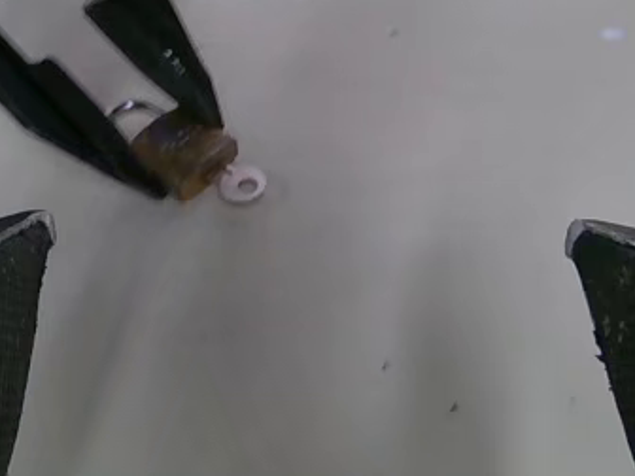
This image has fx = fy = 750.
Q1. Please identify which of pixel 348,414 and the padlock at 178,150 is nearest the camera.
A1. Pixel 348,414

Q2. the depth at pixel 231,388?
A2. Around 0.169 meters

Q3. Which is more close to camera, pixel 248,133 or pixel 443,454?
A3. Pixel 443,454

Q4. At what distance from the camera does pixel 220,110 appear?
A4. Around 0.210 meters

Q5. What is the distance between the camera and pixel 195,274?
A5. Around 0.186 meters

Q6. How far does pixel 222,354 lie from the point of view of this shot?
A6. Around 0.174 meters

